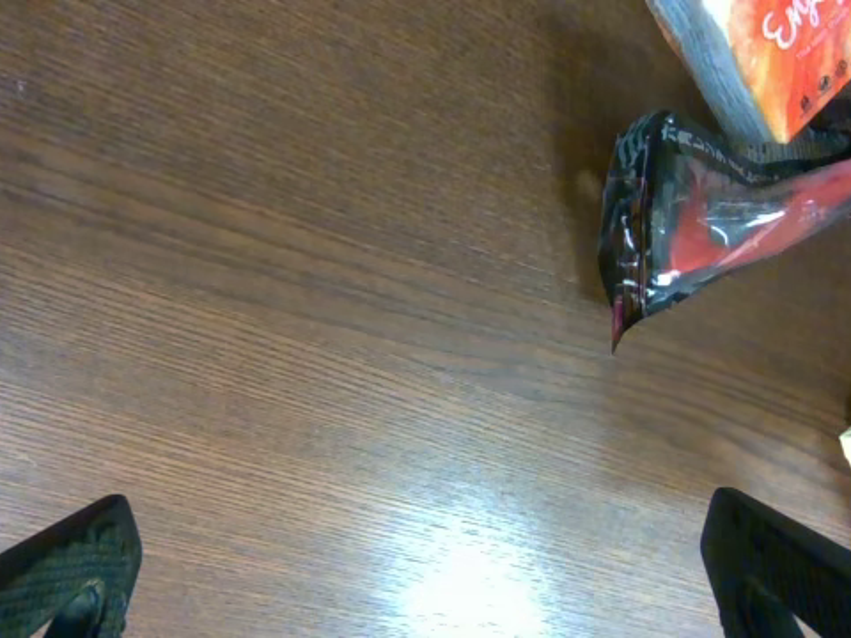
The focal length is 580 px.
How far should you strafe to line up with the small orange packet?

right 103 mm

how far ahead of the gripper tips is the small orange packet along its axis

approx. 116 mm

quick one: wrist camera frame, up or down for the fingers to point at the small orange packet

up

